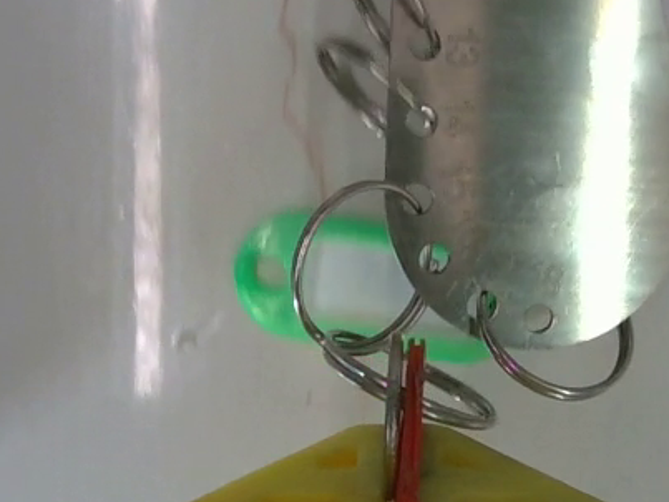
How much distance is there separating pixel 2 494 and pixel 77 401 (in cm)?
2.5

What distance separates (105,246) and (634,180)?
0.086m

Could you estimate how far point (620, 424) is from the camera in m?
0.116

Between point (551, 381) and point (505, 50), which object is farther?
point (551, 381)

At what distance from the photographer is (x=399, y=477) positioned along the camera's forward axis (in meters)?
0.073

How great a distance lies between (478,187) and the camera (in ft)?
0.307

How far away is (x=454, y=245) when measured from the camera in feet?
0.317

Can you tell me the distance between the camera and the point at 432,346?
0.112m

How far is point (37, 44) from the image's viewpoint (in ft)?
0.348

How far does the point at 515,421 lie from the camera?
11.7 centimetres

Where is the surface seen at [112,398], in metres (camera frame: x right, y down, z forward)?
(-0.040, 0.026, 0.121)

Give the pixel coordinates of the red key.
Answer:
(407,401)

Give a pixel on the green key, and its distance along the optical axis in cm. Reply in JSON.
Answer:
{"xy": [339, 286], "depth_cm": 11.2}

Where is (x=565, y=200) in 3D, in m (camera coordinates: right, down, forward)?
(0.034, -0.007, 0.093)

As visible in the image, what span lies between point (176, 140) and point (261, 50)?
0.066ft

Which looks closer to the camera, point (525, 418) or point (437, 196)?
point (437, 196)

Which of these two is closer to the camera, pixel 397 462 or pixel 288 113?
pixel 397 462

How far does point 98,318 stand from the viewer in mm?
118

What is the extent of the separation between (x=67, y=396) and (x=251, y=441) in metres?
0.034
